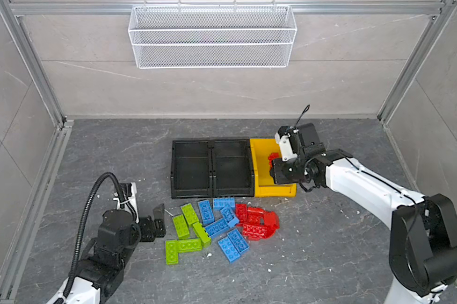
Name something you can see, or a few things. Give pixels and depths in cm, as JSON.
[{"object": "green lego brick", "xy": [190, 215], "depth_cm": 96.3}, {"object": "white wire basket", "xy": [265, 41], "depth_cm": 95.8}]
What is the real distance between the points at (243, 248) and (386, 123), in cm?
77.1
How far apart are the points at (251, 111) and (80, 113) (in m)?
0.631
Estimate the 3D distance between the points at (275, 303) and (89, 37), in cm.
90.2
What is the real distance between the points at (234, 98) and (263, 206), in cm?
40.8
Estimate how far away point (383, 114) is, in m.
1.252
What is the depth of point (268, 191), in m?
0.989
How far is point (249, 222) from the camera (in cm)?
95.0
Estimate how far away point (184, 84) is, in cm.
116.5
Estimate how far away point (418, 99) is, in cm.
107.5
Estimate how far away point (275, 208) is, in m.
0.999
